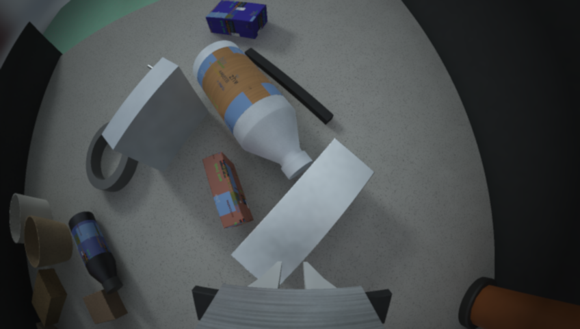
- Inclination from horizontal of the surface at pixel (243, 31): 90 deg
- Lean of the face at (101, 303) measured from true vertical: 90 deg
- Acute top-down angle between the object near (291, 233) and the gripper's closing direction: 50 deg
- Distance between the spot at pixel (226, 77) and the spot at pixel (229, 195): 11.8 centimetres
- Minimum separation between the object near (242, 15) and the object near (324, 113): 3.1 centimetres
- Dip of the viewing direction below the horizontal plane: 76 deg
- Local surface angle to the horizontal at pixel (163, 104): 90 deg
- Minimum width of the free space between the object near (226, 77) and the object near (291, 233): 0.3 centimetres
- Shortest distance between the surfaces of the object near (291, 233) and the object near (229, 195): 1.1 centimetres
